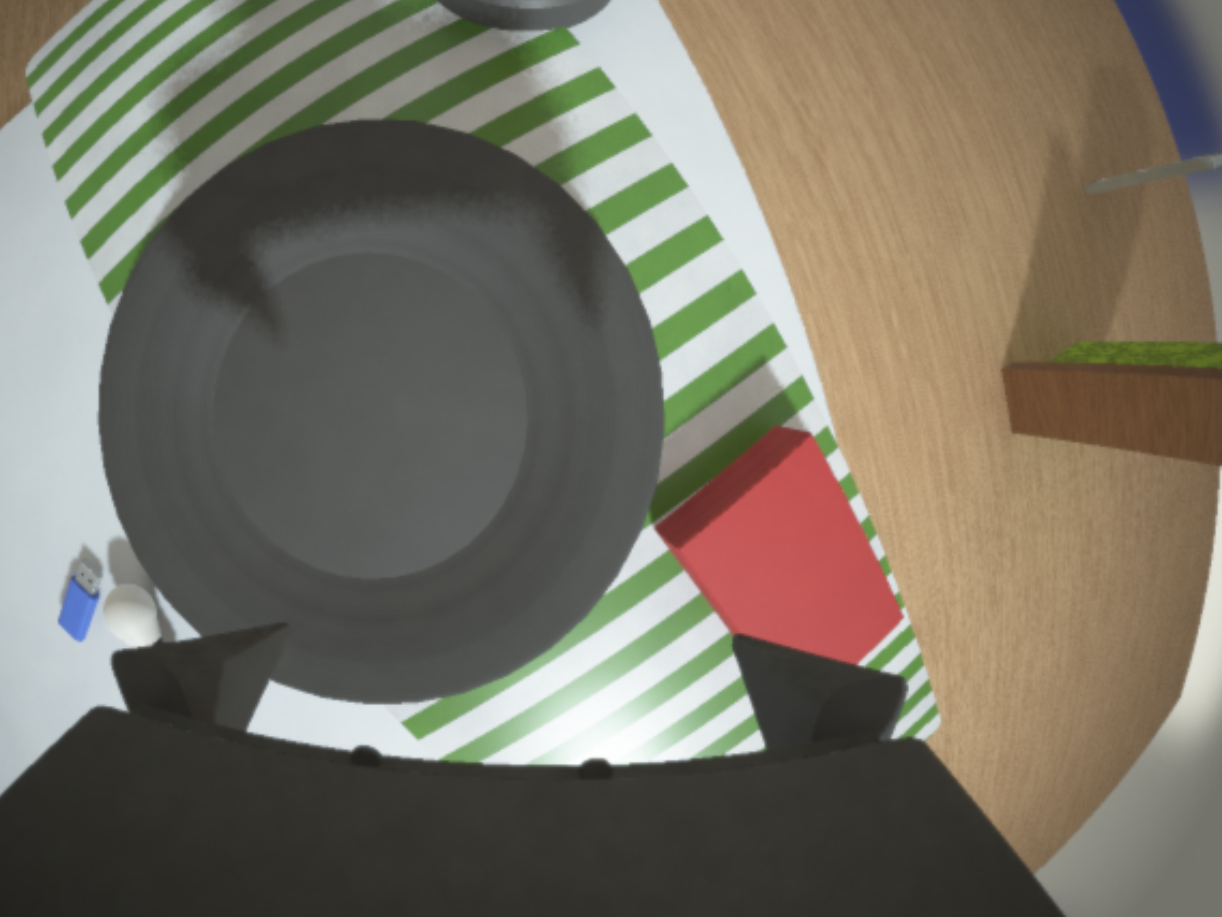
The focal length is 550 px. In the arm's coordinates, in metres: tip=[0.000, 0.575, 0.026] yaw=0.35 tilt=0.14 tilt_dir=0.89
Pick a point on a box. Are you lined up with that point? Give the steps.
Box: pixel (784, 552)
Spot straight below the gripper: (495, 545)
Gap right in the picture ≈ 0.107 m
Gap up in the picture ≈ -0.002 m
Picture right, in the arm's axes = (cos(yaw), sin(yaw)) = (cos(0.35), sin(0.35)) = (0.939, 0.343)
Picture up, in the arm's axes = (-sin(yaw), cos(yaw)) = (-0.343, 0.939)
Move = gap right * picture right + gap up * picture up = 0.107 * (0.939, 0.343) + (-0.002) * (-0.343, 0.939) = (0.101, 0.035) m
Target = tip + move = (0.000, 0.575) + (0.101, 0.035) = (0.101, 0.610) m
Length of the move = sqrt(0.101^2 + 0.035^2) = 0.107 m
Lined up (within 0.02 m)? 0.107 >= 0.02, so no
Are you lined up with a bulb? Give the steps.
Bulb: pixel (132, 615)
Spot straight below the gripper: (495, 545)
Gap right in the picture ≈ -0.154 m
Gap up in the picture ≈ -0.031 m
Picture right, in the arm's axes = (cos(yaw), sin(yaw)) = (cos(0.35), sin(0.35)) = (0.939, 0.343)
Picture up, in the arm's axes = (-sin(yaw), cos(yaw)) = (-0.343, 0.939)
Move = gap right * picture right + gap up * picture up = -0.154 * (0.939, 0.343) + (-0.031) * (-0.343, 0.939) = (-0.134, -0.082) m
Target = tip + move = (0.000, 0.575) + (-0.134, -0.082) = (-0.134, 0.493) m
Length of the move = sqrt((-0.134)^2 + (-0.082)^2) = 0.157 m
Lined up (within 0.02 m)? 0.157 >= 0.02, so no
